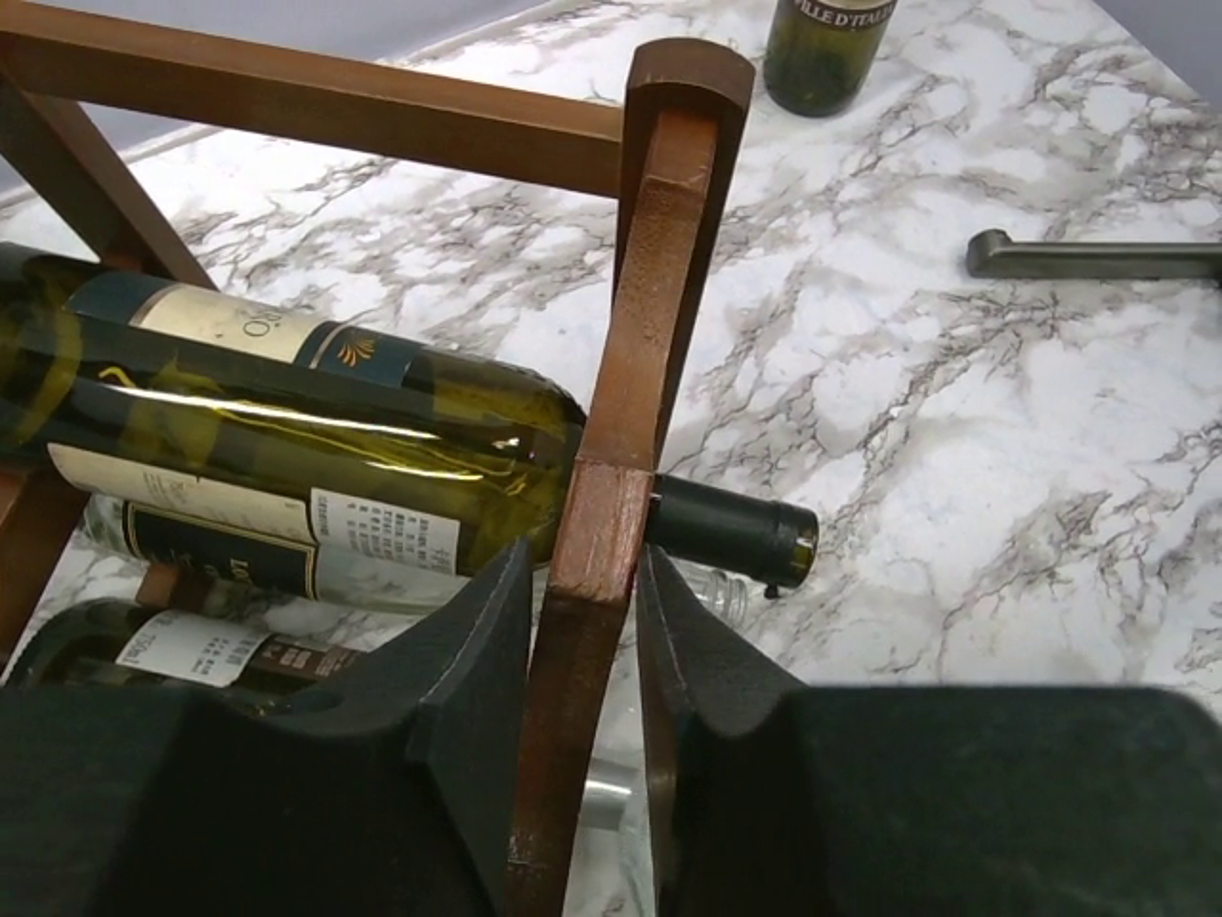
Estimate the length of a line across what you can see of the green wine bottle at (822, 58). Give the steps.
True size ≈ 7.2 cm
Opposite edges: (764, 58), (873, 58)
Size in pixels = 873 - 764 = 109 px
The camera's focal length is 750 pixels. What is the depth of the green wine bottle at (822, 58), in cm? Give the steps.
Distance = focal length * true size / size in pixels = 750 * 7.2 / 109 = 49.5 cm
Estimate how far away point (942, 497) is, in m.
0.426
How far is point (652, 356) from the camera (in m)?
0.170
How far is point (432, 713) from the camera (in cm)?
6.9
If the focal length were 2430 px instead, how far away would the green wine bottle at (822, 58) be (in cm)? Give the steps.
Distance = focal length * true size / size in pixels = 2430 * 7.2 / 109 = 160.5 cm
